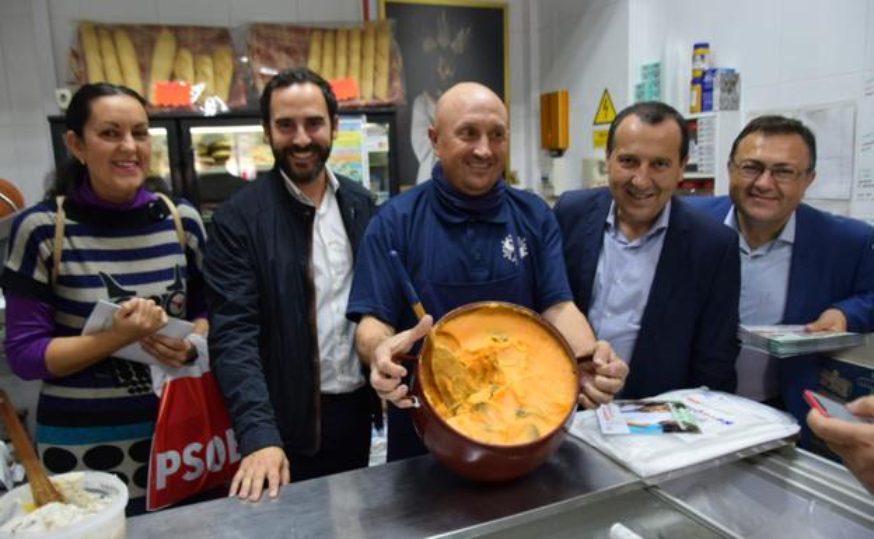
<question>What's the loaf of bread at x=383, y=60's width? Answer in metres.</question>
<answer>0.06 metres.</answer>
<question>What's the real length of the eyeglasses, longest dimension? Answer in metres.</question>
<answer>0.15 metres.</answer>
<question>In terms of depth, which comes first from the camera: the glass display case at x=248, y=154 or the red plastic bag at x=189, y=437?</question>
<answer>The red plastic bag.</answer>
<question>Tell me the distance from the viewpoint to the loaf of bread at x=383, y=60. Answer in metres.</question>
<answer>2.85 metres.</answer>
